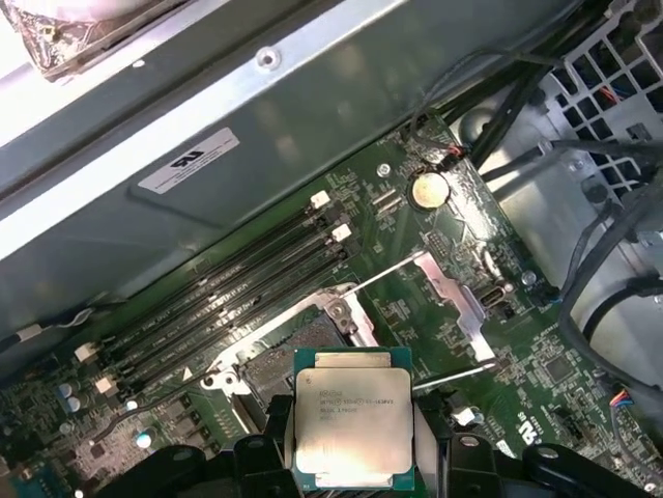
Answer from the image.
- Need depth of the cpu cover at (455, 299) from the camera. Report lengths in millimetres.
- 229 millimetres
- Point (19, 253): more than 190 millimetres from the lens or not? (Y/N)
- N
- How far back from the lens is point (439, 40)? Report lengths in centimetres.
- 14.9 centimetres
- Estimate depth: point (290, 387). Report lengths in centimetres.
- 22.6 centimetres
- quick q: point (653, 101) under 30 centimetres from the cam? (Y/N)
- Y
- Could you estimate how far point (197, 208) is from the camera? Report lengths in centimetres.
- 16.4 centimetres
